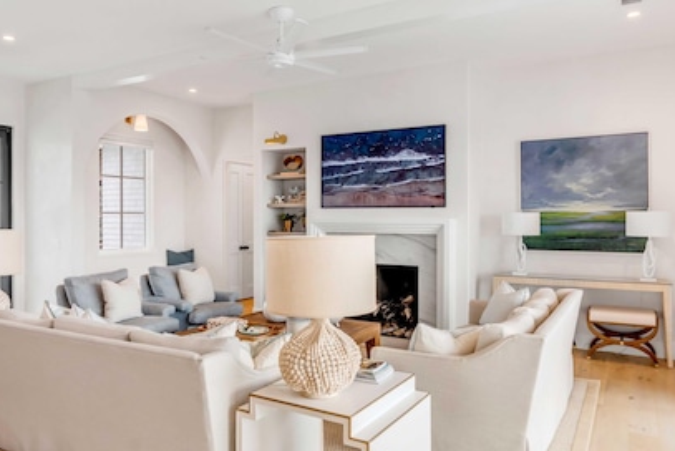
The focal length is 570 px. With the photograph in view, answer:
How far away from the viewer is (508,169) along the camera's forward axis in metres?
5.85

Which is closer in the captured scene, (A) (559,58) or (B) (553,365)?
(B) (553,365)

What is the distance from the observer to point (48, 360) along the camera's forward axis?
2685 millimetres

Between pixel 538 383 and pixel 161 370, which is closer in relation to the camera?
pixel 161 370

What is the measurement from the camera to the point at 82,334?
2674mm

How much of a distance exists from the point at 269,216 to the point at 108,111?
2.27m

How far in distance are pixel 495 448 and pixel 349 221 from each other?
3764 mm

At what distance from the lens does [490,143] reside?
592 centimetres

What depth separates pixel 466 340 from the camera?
118 inches

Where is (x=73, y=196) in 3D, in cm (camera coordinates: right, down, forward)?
(-289, -32, 607)

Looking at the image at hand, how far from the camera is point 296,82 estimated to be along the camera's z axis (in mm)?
6456

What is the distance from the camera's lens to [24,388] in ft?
9.34

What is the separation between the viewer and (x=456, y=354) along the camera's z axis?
2.97 m

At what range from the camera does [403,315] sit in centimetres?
616

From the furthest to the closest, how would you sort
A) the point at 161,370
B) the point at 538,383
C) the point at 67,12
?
1. the point at 67,12
2. the point at 538,383
3. the point at 161,370

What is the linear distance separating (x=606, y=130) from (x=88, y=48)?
15.9 feet

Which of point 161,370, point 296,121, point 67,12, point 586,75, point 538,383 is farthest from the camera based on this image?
point 296,121

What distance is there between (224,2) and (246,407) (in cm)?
293

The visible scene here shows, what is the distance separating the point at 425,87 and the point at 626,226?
2294 millimetres

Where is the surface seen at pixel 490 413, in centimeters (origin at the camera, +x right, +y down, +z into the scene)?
(72, 90, 277)

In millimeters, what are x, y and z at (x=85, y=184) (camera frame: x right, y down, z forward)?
(-2924, -472, 6434)

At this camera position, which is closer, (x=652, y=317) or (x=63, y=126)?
(x=652, y=317)

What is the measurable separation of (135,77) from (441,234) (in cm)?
349
